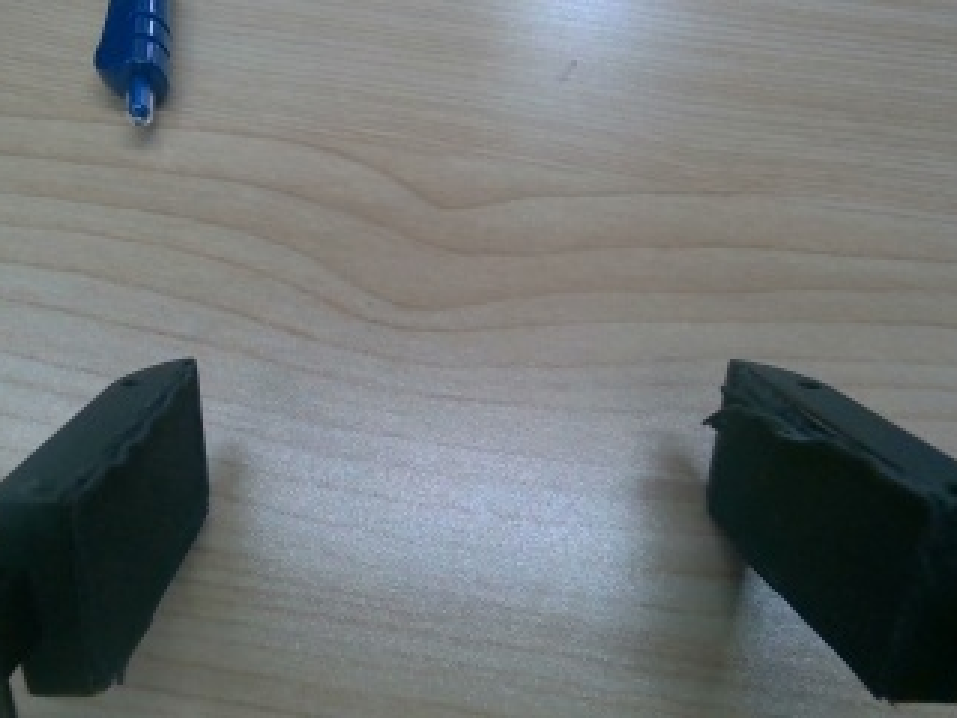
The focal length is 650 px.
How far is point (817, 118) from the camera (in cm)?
14.3
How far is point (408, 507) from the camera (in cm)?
10.3
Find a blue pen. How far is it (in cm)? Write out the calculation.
Location: (133, 52)
Edges: (97, 59), (168, 63)
Apparent size = sqrt((168 - 97)^2 + (63 - 59)^2) = 71 px
Actual size: about 1.5 cm
Depth = focal length * actual size / apparent size = 650 * 1.5 / 71 = 13.7 cm
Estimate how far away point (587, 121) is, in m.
0.143
